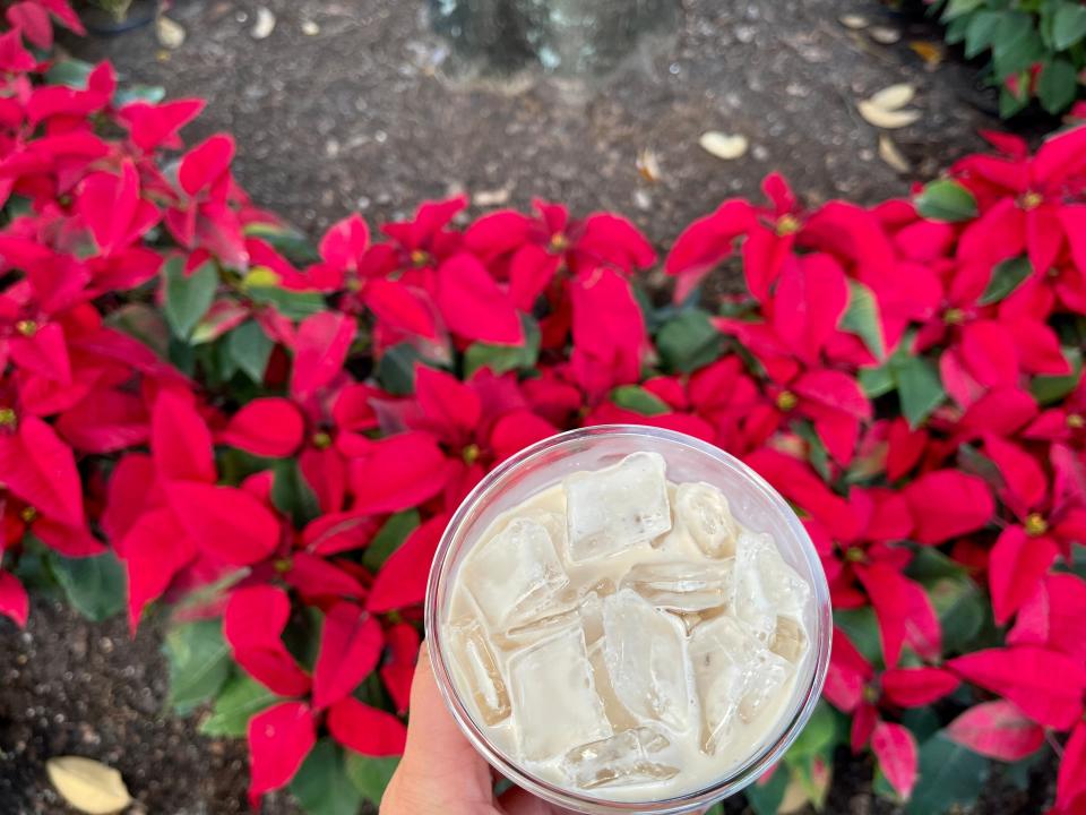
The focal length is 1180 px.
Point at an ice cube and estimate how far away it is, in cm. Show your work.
Pixel: (646, 658)
Endpoints: (620, 590), (677, 729)
Size in the image = sqrt((677 - 620)**2 + (729 - 590)**2) = 150 px
Physical size ~ 3.4 cm
Depth = focal length * physical size / size in the image = 1180 * 3.4 / 150 = 26.7 cm
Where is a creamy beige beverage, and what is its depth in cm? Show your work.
Pixel: (626, 633)
Endpoints: (449, 609), (806, 657)
Size in the image = sqrt((806 - 449)**2 + (657 - 609)**2) = 360 px
Physical size ~ 8.3 cm
Depth = focal length * physical size / size in the image = 1180 * 8.3 / 360 = 27.2 cm
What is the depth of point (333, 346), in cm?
33.8
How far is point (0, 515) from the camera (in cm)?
32.4
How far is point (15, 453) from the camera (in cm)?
31.5
